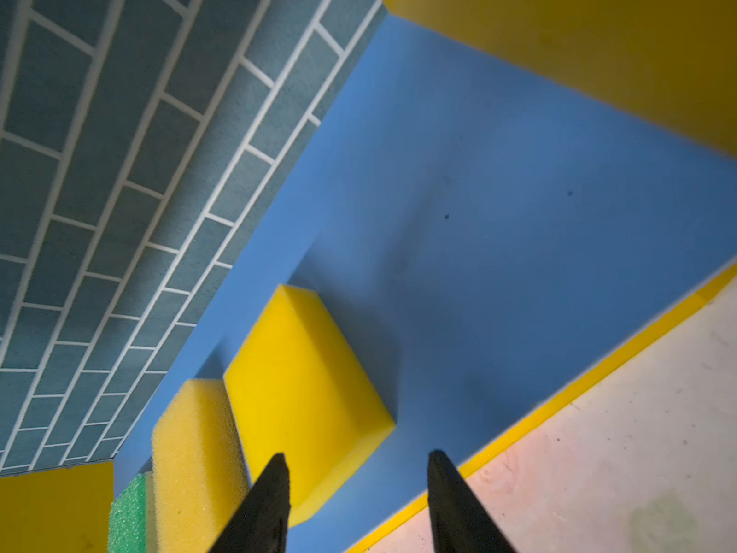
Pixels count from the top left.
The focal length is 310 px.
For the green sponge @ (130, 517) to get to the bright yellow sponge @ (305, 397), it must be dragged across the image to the right.
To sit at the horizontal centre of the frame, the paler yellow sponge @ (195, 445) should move right.
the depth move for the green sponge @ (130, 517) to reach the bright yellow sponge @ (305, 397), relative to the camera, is closer
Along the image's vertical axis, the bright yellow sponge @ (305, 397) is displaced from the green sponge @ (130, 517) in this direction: up.
